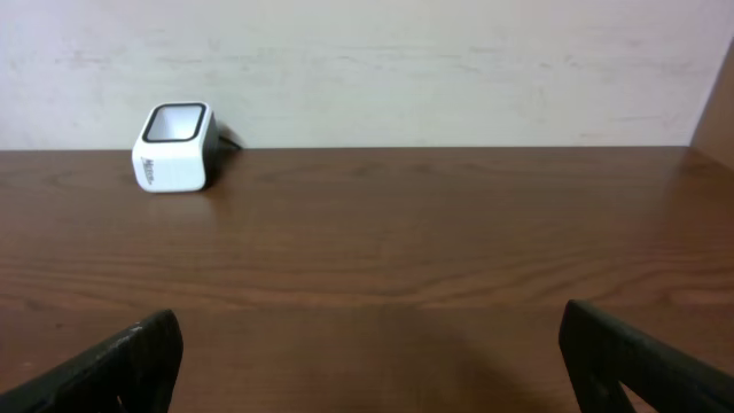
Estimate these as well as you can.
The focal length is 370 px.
Q: Is the point at x=703, y=345 farther from the camera than the point at x=418, y=102, or is it the other way around?
A: The point at x=418, y=102.
Q: Give me the range from the camera to the point at x=393, y=313.
A: 312 mm.
Q: Would the point at x=102, y=38 be more than 800 mm from the camera in this shot?
A: No.
